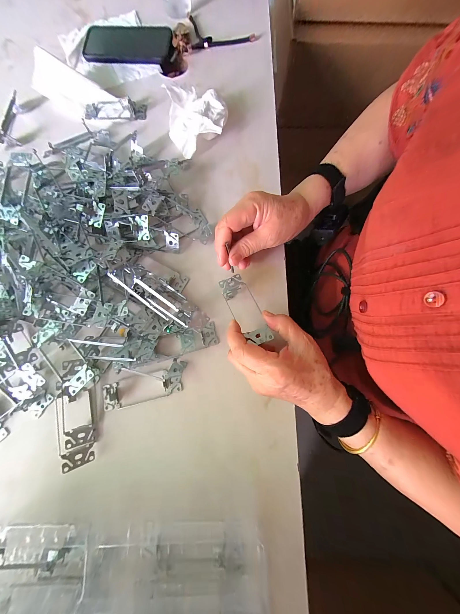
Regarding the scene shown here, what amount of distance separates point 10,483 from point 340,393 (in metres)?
0.41

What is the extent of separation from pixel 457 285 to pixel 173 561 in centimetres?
36.6

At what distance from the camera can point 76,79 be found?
1.165ft

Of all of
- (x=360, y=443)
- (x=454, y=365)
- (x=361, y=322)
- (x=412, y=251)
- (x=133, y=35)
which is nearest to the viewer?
(x=454, y=365)

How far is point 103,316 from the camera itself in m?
0.26

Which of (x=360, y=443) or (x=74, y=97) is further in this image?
(x=74, y=97)

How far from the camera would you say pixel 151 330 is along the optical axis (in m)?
0.29

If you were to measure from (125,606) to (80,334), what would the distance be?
280 millimetres

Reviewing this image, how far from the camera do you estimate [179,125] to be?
343 millimetres

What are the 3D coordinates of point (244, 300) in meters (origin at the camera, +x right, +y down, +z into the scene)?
(0.022, -0.010, 0.316)

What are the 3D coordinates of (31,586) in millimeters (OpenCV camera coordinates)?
(-202, 284, 212)

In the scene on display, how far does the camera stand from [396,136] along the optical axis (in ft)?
0.87

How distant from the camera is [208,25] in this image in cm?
45.2

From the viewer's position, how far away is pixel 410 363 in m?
0.17

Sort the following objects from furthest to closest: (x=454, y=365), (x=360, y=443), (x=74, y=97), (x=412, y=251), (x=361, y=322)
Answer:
(x=74, y=97), (x=360, y=443), (x=361, y=322), (x=412, y=251), (x=454, y=365)

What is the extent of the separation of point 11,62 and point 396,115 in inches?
27.19

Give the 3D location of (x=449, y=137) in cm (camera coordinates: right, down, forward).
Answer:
(16.3, -12.6, 15.5)

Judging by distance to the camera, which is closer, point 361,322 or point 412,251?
point 412,251

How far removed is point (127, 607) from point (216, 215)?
1.503 ft

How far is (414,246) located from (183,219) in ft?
0.97

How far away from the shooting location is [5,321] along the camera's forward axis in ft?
0.90

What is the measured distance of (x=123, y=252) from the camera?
32.1 cm

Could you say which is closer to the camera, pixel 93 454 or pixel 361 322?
pixel 361 322
